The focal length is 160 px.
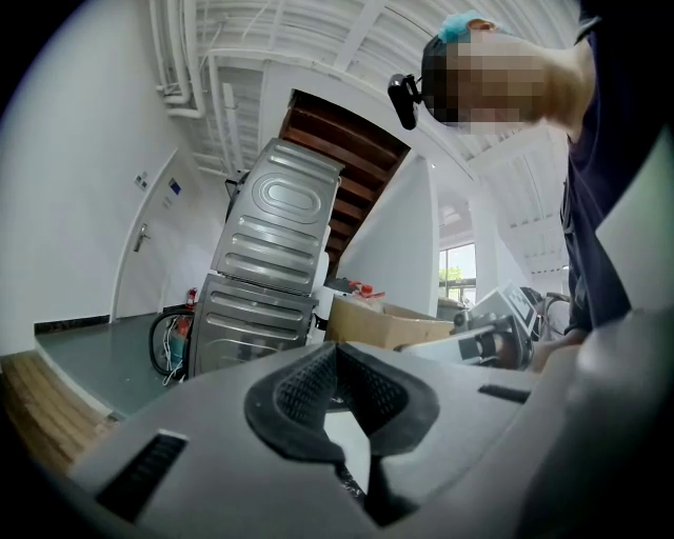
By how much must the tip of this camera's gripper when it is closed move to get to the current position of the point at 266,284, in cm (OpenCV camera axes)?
(-31.4, 2.2, 56.2)

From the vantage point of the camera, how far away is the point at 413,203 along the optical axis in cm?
137.8

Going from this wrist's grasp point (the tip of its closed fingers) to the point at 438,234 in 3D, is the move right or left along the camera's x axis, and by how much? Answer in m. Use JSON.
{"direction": "right", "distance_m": 0.820}

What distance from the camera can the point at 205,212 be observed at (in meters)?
2.328

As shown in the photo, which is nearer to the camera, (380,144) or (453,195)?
(380,144)

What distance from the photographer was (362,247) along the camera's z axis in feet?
6.858

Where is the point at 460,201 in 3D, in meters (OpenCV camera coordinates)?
(1.647, -0.877, 1.697)

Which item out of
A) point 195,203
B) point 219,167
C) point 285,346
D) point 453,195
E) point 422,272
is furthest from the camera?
point 195,203

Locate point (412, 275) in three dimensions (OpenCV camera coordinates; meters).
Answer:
(0.619, 0.061, 1.218)

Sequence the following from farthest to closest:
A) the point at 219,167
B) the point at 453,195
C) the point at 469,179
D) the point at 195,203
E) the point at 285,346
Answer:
the point at 195,203 → the point at 219,167 → the point at 453,195 → the point at 469,179 → the point at 285,346

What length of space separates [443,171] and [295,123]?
1.614 meters

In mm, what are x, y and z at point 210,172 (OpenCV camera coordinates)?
(-1966, -1499, 1875)

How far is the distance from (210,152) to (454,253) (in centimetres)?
475.2

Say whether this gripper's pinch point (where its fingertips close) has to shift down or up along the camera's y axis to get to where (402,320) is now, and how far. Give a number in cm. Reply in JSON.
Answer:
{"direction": "down", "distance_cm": 15.8}

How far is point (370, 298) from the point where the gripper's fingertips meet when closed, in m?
0.779

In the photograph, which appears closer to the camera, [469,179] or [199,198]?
[469,179]

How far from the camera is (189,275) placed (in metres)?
2.293

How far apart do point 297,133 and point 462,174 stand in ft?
5.852

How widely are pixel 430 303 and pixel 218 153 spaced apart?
3.025m

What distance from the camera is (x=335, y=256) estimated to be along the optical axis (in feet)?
8.236

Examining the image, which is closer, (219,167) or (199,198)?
(219,167)

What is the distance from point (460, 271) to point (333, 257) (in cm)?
263.4

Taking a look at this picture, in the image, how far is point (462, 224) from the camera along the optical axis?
2.233 metres

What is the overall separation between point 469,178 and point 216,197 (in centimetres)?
395.1

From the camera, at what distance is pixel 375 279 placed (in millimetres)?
1669

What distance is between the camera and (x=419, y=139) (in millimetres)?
1126

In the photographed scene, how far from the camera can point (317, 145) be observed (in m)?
1.346
